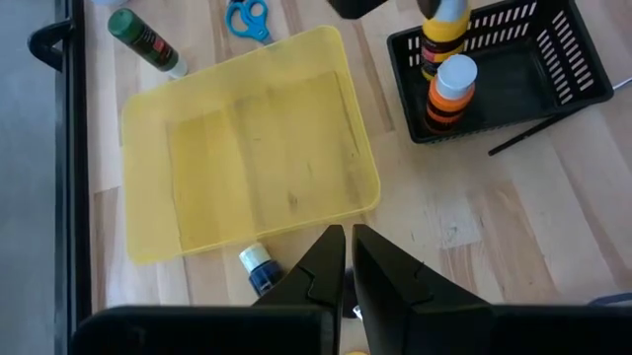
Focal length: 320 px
Set the gripper width for the yellow tray located at (249, 158): how wide is it? (in cm)

18.8 cm

Figure out the length of the yellow tray located at (249, 158). (in cm)

26.4 cm

